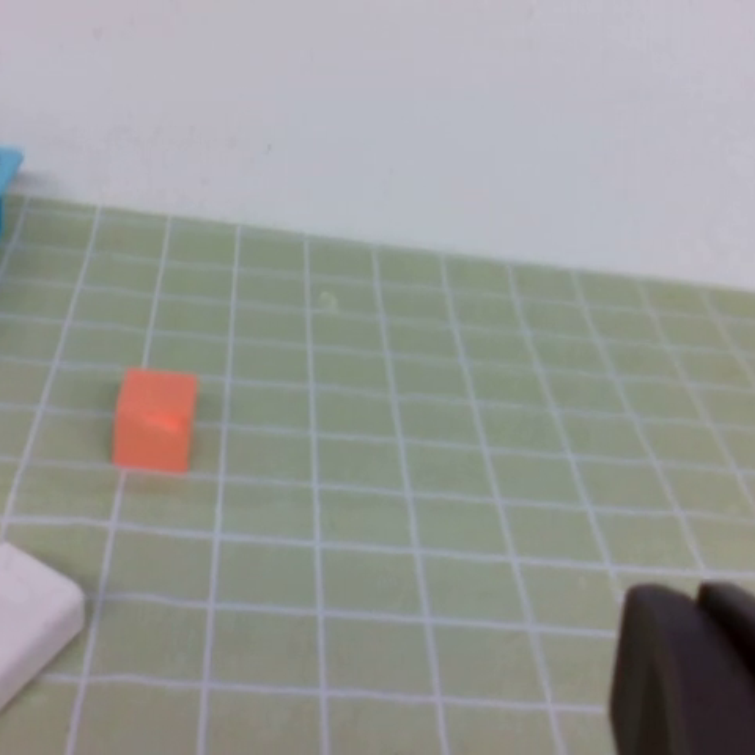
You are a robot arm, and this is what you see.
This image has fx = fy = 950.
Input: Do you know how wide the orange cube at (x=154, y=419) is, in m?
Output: 0.038 metres
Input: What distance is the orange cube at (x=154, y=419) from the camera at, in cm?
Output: 46.7 centimetres
